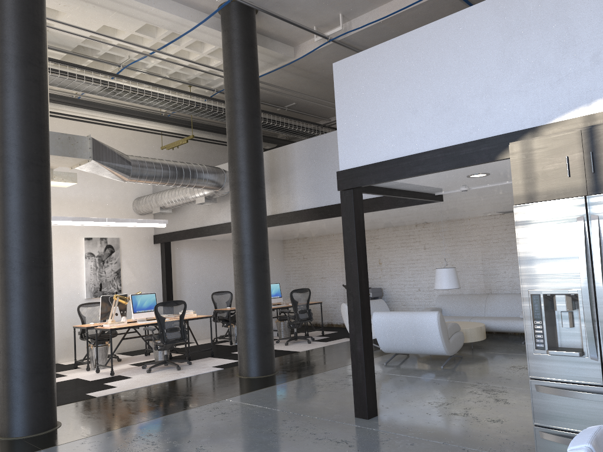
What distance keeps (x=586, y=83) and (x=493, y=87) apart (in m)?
0.67

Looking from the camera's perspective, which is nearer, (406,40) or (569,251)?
(569,251)

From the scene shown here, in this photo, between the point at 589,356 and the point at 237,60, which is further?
the point at 237,60

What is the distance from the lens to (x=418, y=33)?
180 inches

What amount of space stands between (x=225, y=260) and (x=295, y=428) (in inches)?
321

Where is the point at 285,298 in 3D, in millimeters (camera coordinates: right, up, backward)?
(-434, -1733, -13995)

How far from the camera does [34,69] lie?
5.39m

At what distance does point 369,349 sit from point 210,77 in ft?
22.8

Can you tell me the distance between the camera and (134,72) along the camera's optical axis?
9570 mm

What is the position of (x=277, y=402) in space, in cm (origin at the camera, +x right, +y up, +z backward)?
(-27, -186, -576)

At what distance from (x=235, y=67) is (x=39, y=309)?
4.28 m

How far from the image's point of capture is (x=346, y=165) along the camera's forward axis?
5.13 metres

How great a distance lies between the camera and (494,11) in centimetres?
412

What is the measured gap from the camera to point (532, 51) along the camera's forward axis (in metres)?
3.91

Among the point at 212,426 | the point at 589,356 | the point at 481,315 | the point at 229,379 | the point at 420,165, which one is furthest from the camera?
the point at 481,315

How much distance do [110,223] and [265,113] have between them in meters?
4.13

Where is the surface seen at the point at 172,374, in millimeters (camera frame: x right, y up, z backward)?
(-1934, -2105, -7848)

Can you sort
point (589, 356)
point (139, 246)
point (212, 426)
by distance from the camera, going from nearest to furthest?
point (589, 356), point (212, 426), point (139, 246)

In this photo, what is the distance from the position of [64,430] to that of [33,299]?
1.33 meters

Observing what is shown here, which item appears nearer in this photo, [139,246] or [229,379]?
[229,379]

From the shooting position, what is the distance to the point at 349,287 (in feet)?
16.6

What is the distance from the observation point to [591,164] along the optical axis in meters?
3.06

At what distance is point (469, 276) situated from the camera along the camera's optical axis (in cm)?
1046
